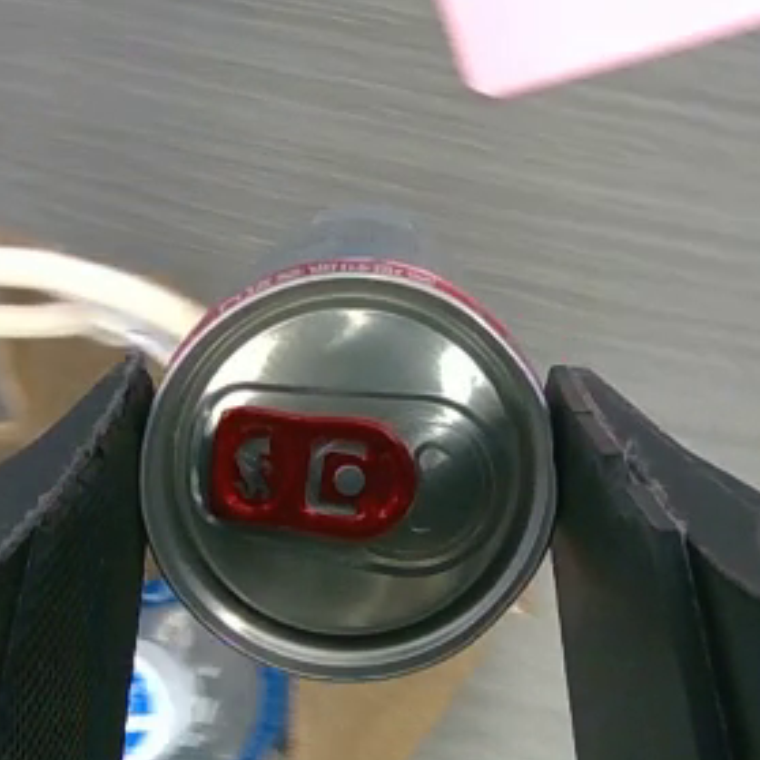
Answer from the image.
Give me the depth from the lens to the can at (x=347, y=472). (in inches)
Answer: Somewhere near 5.1 inches.
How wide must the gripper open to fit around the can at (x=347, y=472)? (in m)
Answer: 0.051 metres or so.
